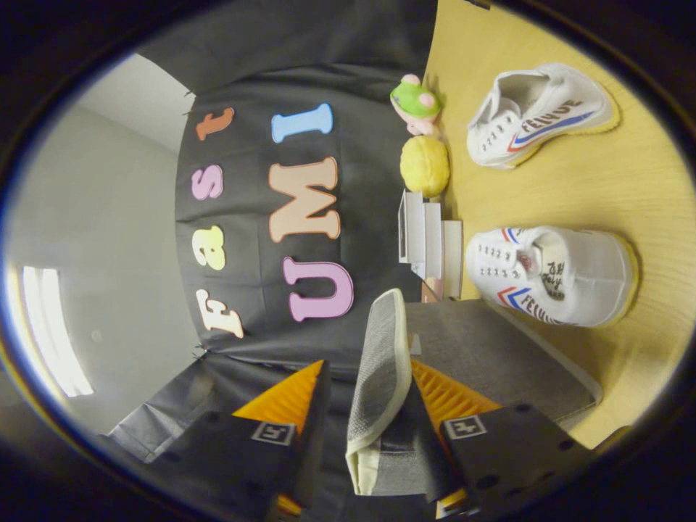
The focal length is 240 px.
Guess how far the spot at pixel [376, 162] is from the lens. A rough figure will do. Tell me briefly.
About 86 centimetres.
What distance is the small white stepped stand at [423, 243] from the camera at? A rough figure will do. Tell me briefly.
The depth is 46 centimetres.
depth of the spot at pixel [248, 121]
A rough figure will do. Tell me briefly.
The spot at pixel [248, 121] sits about 91 centimetres away.
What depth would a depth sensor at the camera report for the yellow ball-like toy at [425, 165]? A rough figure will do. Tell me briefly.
It's 45 centimetres away.
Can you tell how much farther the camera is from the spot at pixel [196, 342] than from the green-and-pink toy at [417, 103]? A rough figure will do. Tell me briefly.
The spot at pixel [196, 342] sits 94 centimetres further back.
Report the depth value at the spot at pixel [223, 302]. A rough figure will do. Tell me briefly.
I'd say 118 centimetres.
